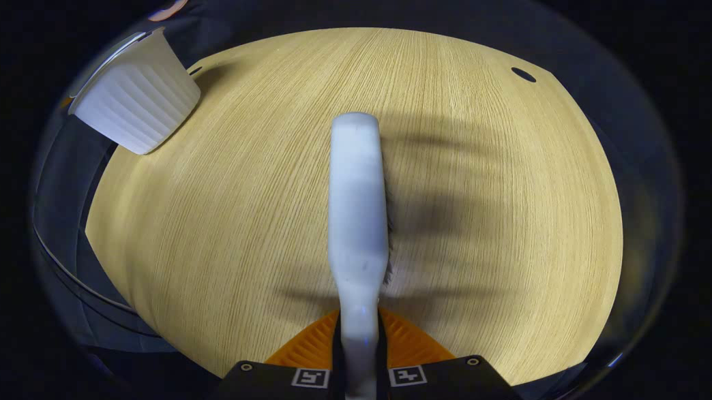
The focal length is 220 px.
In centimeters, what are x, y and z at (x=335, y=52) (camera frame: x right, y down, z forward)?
(-2.8, -25.5, 25.7)

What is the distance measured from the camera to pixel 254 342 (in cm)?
13.3

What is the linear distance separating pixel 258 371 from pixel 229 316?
4.69 inches

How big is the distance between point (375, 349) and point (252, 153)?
0.21 m

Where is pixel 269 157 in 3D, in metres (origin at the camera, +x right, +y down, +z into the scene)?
(-0.081, -0.047, 0.192)

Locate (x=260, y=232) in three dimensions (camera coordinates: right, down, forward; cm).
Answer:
(-7.9, 2.9, 16.7)

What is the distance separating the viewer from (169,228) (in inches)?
7.11

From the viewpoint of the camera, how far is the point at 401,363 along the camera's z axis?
66 millimetres

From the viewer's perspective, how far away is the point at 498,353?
0.11 m

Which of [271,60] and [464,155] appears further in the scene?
[271,60]

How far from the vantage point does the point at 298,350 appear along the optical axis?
3.06 inches

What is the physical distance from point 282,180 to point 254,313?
0.13 metres

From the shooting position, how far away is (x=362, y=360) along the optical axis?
8.1 centimetres

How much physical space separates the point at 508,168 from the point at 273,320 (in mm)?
253

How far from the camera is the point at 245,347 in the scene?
131mm

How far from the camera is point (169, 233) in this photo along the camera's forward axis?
178 millimetres

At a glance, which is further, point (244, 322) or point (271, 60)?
point (271, 60)

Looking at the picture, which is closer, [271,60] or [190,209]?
[190,209]

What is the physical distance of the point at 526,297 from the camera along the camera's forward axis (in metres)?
0.12

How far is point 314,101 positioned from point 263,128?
2.53 inches

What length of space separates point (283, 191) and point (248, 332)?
0.14m
